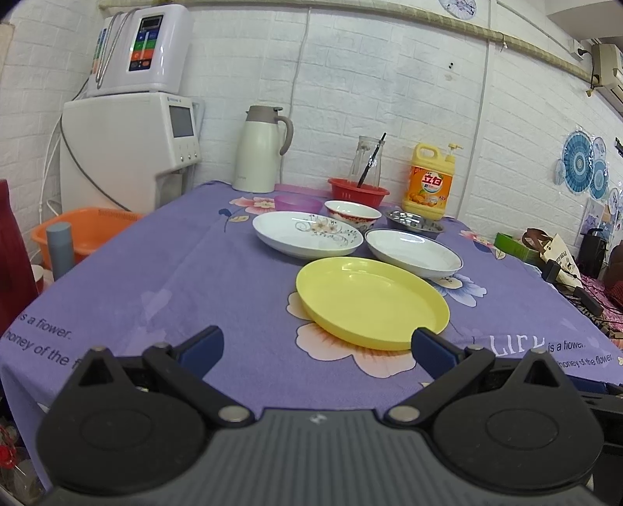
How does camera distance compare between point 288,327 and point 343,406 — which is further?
point 288,327

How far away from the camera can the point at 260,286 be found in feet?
1.10

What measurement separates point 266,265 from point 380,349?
19.8 cm

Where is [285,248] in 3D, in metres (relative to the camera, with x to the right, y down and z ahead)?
(-0.048, -0.014, 0.394)

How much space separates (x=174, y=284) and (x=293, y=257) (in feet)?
0.58

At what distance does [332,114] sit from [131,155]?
24.67 inches

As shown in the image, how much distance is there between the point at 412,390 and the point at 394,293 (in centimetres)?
16.8

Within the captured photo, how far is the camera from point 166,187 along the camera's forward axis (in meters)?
0.77

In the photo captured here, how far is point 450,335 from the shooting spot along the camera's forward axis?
0.972 feet

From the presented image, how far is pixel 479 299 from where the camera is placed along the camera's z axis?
15.61 inches

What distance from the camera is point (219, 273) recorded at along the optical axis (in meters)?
0.34

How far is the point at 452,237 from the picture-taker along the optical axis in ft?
2.35

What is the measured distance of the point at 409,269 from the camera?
0.41 m

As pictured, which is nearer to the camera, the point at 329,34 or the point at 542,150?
the point at 329,34

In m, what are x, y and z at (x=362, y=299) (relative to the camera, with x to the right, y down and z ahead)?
(0.049, 0.049, 0.341)

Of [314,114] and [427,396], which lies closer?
[427,396]

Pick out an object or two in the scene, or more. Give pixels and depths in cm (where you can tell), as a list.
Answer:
- round yellow plastic plate (370, 302): 34.0 cm
- plain white blue-rimmed plate (413, 251): 52.3 cm
- small red-patterned bowl (352, 212)
- white floral china plate (306, 234): 51.2 cm

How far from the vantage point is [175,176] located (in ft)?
2.65
